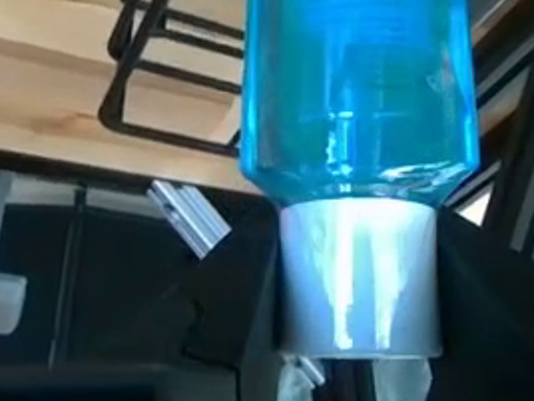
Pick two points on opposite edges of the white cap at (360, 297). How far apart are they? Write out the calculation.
Actual size ≈ 2.0 cm
Endpoints: (360, 198), (360, 358)
Apparent size = 358 - 198 = 160 px
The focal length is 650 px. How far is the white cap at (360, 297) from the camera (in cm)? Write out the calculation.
Depth = focal length · actual size / apparent size = 650 · 2.0 / 160 = 8.1 cm
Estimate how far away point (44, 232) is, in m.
1.80
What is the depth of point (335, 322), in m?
0.08
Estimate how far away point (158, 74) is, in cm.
30.1
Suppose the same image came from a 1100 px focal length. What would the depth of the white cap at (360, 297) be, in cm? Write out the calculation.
Depth = focal length · actual size / apparent size = 1100 · 2.0 / 160 = 13.8 cm
